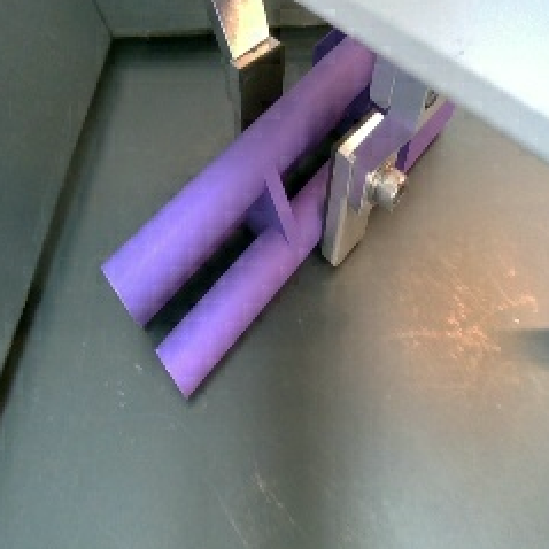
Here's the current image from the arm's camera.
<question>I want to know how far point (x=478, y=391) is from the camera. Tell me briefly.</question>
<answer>Depth: 4.7in.</answer>
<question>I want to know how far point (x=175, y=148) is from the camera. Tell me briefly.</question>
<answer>Depth: 6.8in.</answer>
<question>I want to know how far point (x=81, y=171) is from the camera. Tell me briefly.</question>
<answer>Depth: 6.6in.</answer>
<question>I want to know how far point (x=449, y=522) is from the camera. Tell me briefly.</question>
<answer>Depth: 4.1in.</answer>
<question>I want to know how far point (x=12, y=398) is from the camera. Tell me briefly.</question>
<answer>Depth: 4.8in.</answer>
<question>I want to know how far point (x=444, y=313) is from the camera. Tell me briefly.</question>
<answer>Depth: 5.2in.</answer>
